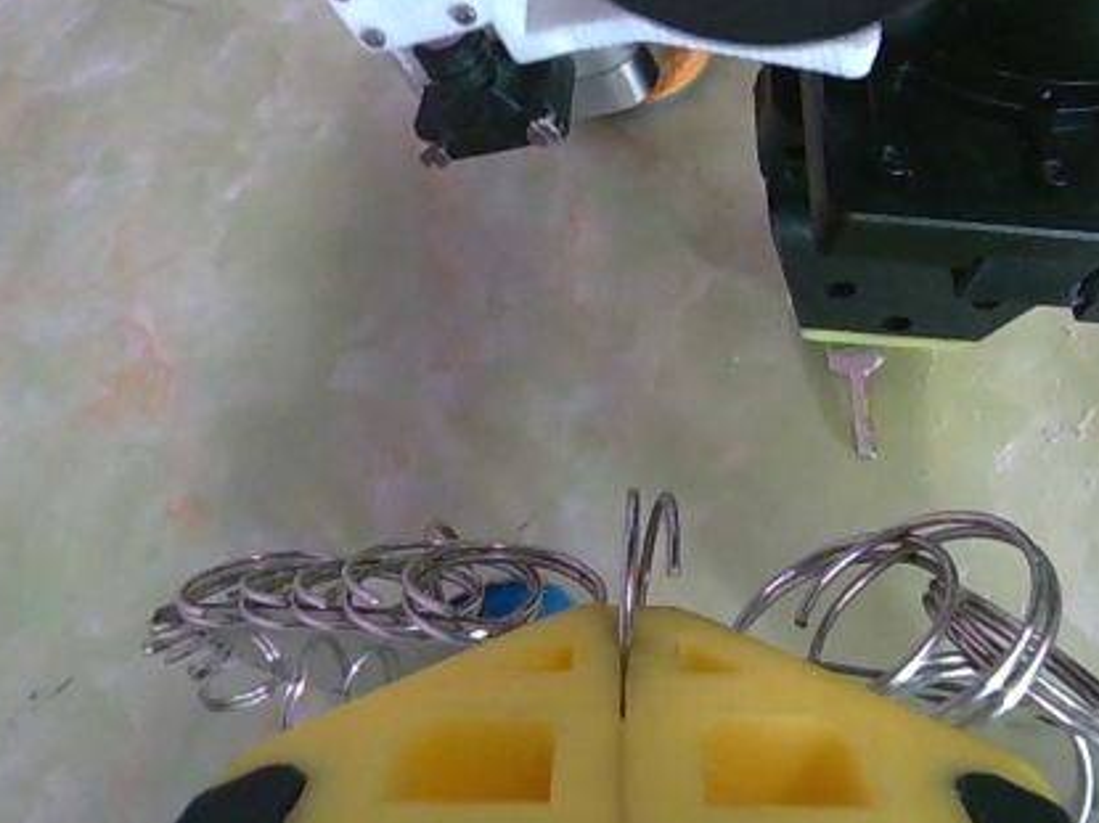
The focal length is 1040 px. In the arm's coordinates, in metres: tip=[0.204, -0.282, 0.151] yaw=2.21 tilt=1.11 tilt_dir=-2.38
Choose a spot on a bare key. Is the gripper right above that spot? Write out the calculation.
Bare key: pixel (856, 363)
Going straight down, the gripper lands at: (792, 791)
Gap right in the image: about 0.022 m
Gap up in the image: about 0.085 m
Image right, in the arm's axes = (cos(yaw), sin(yaw)) = (cos(2.21), sin(2.21)) = (-0.597, 0.803)
Image up, in the arm's axes = (-sin(yaw), cos(yaw)) = (-0.803, -0.597)
Move = gap right * image right + gap up * image up = 0.022 * (-0.597, 0.803) + 0.085 * (-0.803, -0.597) = (-0.081, -0.033) m
Target = tip + move = (0.204, -0.282) + (-0.081, -0.033) = (0.123, -0.315) m
Distance to move = sqrt((-0.081)^2 + (-0.033)^2) = 0.087 m
Lined up (within 0.02 m)? 0.087 >= 0.02, so no
